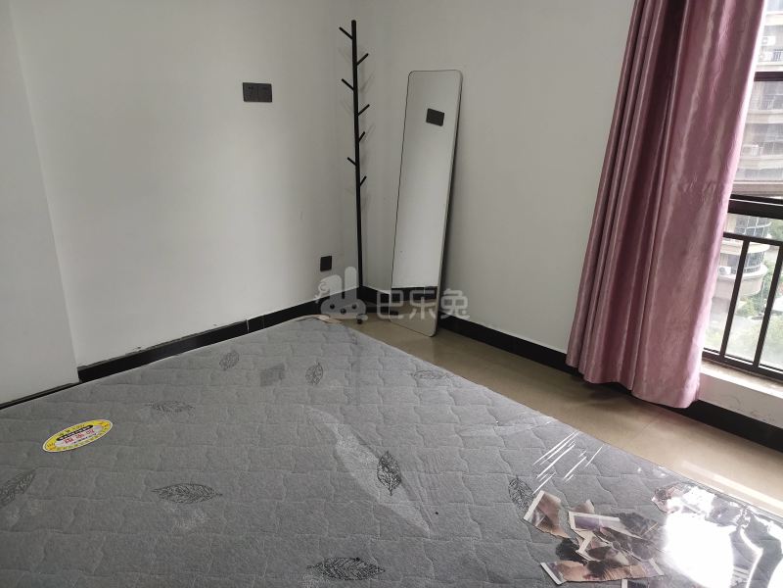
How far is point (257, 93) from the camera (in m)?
2.758
